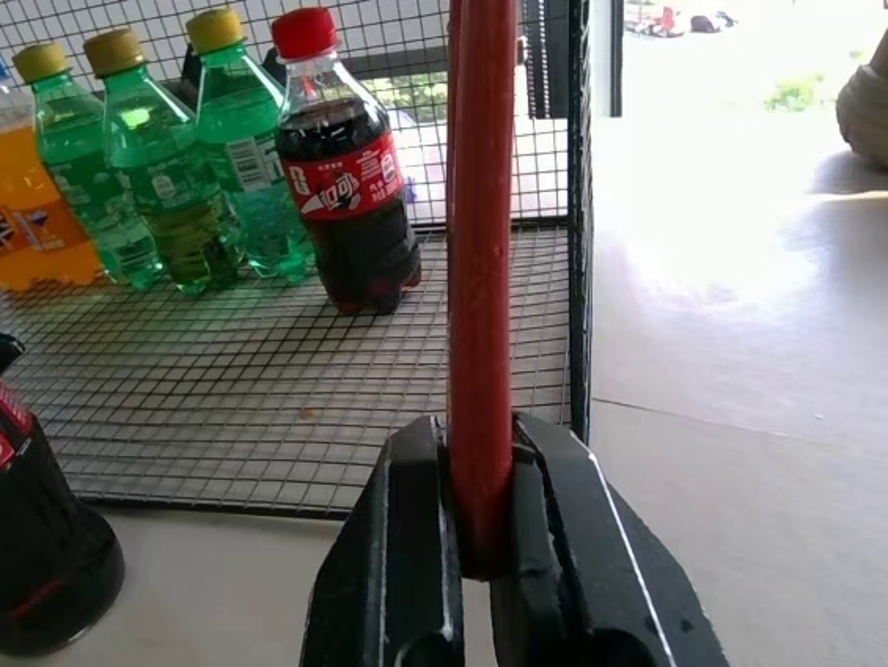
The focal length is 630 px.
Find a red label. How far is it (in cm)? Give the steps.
Pixel: (351, 184)
Edge pixels: (295, 194), (398, 167)
Size in pixels = sqrt((398 - 295)**2 + (194 - 167)**2) = 106 px
Actual size ~ 5.5 cm
Depth = focal length * actual size / size in pixels = 630 * 5.5 / 106 = 32.7 cm
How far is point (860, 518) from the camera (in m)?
0.213
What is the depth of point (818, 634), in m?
0.185
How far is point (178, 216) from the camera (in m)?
0.389
